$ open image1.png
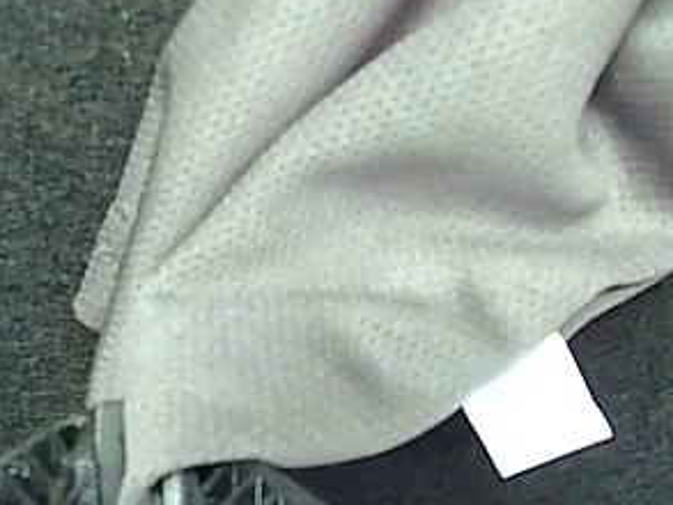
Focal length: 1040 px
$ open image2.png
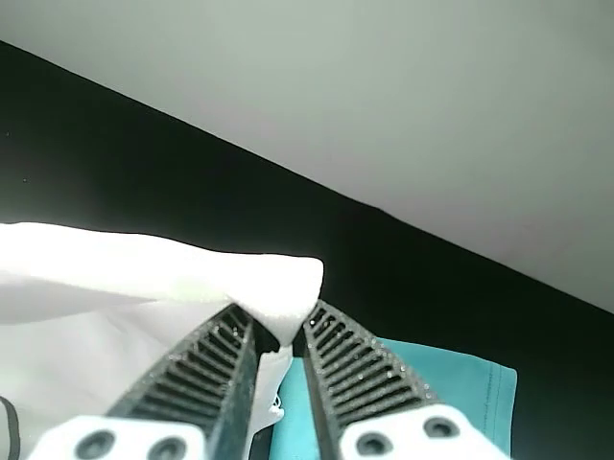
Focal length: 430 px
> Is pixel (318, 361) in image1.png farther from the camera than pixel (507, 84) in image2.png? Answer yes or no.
no
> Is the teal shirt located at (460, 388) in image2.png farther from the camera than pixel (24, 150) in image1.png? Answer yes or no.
yes
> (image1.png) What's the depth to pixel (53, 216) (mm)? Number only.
142
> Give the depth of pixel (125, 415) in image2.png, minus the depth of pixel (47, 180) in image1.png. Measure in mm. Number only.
-60
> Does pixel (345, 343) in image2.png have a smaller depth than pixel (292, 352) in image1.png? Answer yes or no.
yes
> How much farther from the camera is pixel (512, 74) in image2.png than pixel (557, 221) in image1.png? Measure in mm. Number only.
159
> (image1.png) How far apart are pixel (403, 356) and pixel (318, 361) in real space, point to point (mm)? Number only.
10
